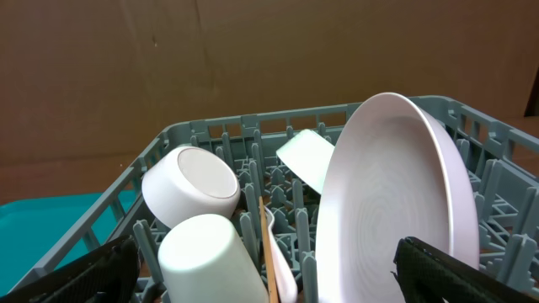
[INFO] TCP approach offset of the cup at (208,269): 54 mm
[INFO] range to the thin wooden stick at (272,286) from gripper tips: 165 mm
[INFO] the cup at (208,269) left or right of hand: left
[INFO] tool tip to the pink plate at (397,194) along axis: 101 mm
[INFO] the pink plate at (397,194) side relative to gripper (left/right): right
